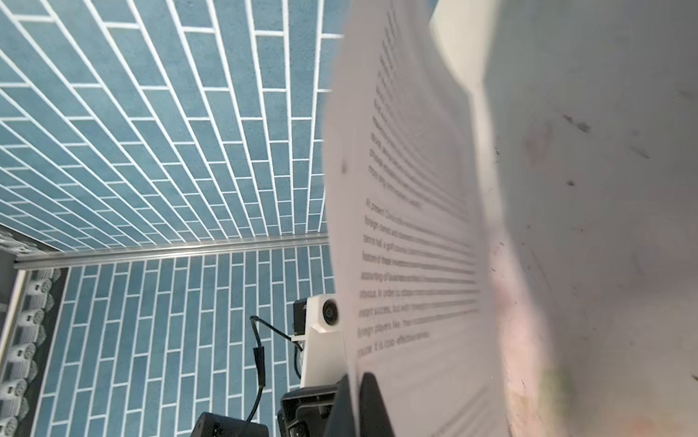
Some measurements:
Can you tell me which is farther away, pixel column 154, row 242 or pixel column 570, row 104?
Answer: pixel column 154, row 242
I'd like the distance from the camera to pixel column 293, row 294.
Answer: about 98.5 cm
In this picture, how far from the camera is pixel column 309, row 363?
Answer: about 24.9 cm
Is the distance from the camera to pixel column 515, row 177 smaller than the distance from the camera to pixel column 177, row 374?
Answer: yes
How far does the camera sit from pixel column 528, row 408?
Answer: about 24.6 cm
